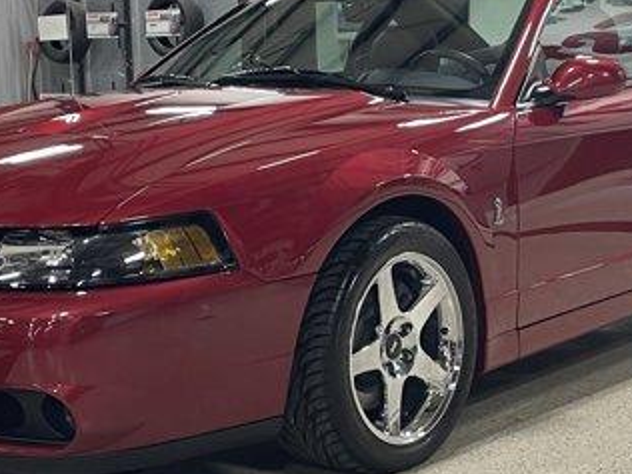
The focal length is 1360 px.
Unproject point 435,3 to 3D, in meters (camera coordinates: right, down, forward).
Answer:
(0.31, -0.60, 3.51)

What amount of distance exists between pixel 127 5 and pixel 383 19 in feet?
34.5

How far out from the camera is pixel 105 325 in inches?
95.0

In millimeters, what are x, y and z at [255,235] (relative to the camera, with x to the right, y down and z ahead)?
(-117, -4, 2611)

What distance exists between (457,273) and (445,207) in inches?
5.9

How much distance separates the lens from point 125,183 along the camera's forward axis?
2578 mm

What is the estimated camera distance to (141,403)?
2476mm

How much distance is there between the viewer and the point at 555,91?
325 centimetres

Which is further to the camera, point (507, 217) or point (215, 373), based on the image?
point (507, 217)

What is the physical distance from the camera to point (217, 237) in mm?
2579

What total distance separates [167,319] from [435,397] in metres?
0.79

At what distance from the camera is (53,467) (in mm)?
2481

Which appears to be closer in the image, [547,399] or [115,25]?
[547,399]

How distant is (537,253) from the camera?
3.25 meters

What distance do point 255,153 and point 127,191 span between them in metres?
0.30

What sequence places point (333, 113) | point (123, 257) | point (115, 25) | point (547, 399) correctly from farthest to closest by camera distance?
1. point (115, 25)
2. point (547, 399)
3. point (333, 113)
4. point (123, 257)

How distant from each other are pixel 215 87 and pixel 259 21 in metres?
0.49

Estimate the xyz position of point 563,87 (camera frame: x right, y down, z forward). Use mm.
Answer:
(587, -356, 3228)

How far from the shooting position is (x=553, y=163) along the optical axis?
10.8 feet

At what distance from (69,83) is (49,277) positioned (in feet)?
40.7

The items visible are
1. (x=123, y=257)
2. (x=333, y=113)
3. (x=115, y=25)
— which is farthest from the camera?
(x=115, y=25)

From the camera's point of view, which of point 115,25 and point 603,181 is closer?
point 603,181

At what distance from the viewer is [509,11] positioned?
344 cm
